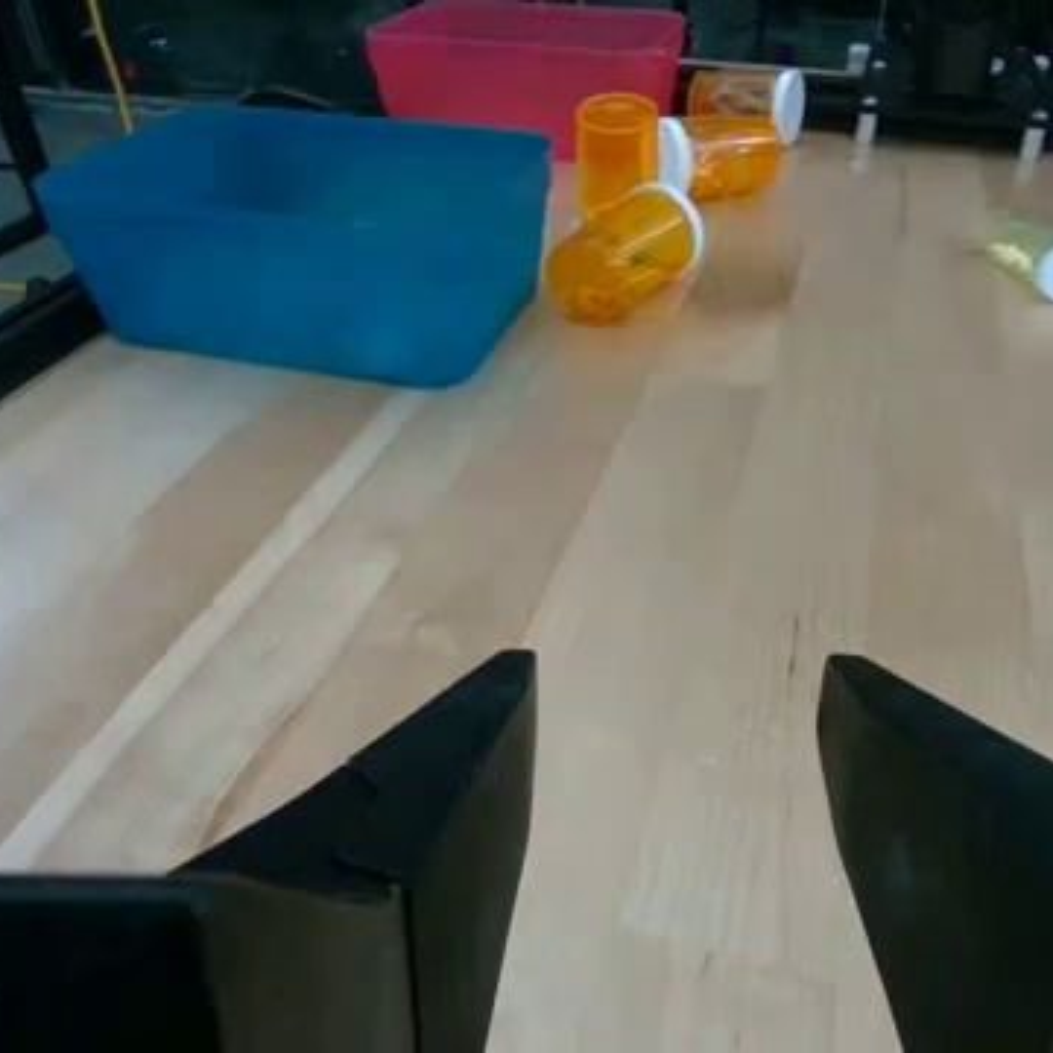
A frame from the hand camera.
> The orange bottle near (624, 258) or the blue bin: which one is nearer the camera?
The blue bin
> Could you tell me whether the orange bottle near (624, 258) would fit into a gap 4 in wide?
Yes
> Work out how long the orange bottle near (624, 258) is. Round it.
About 3 in
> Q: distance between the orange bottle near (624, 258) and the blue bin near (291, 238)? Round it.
About 6 in
